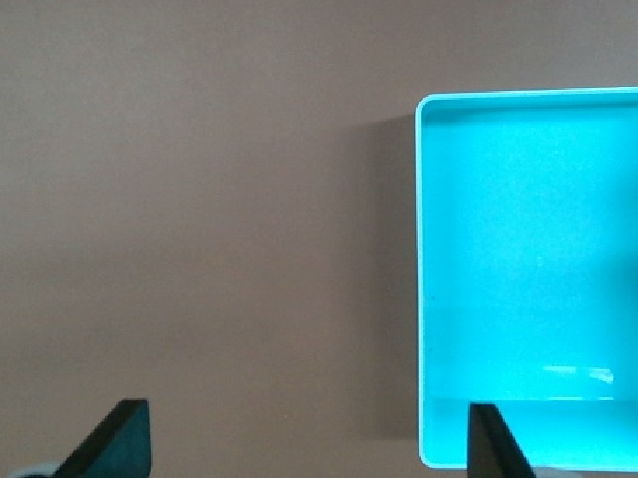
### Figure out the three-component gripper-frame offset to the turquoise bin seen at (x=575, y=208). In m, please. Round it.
0.23 m to the right, 0.03 m up and 0.35 m forward.

